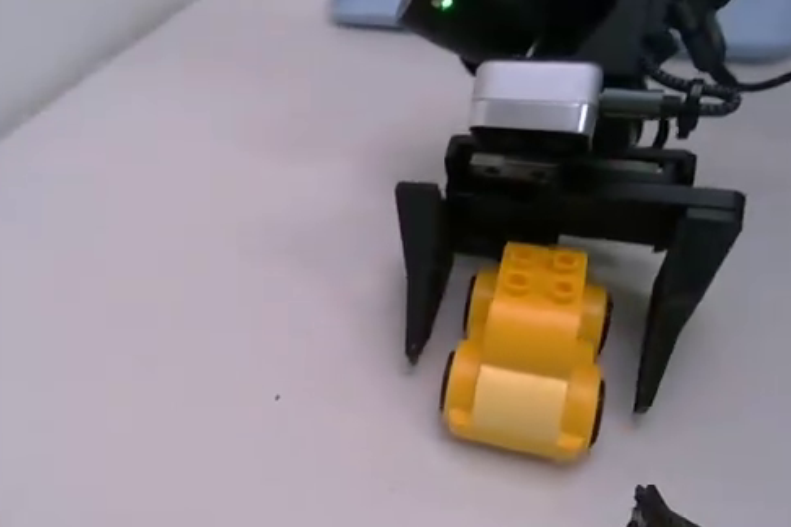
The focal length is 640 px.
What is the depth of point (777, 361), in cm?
27.1
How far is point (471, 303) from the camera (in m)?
0.28
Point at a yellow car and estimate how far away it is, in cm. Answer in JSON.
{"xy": [524, 353], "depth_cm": 23.7}
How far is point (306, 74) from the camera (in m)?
0.52
